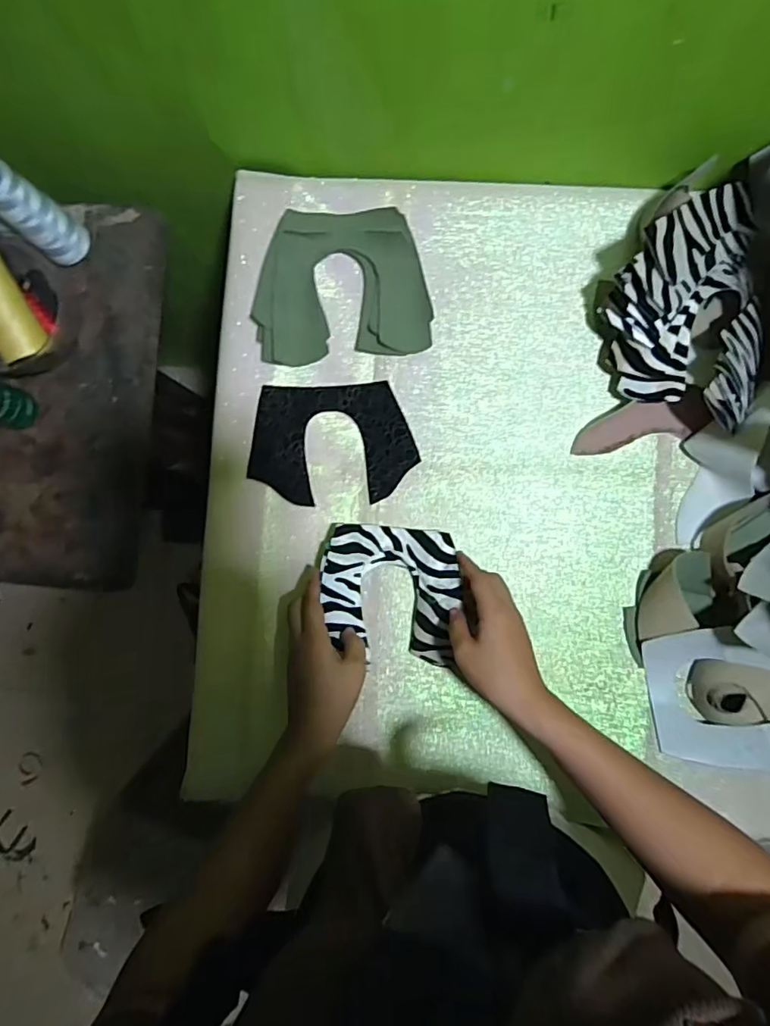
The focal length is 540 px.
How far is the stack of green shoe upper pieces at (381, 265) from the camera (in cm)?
51.8
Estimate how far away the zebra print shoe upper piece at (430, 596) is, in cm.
50.0
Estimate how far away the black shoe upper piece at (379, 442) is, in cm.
52.6
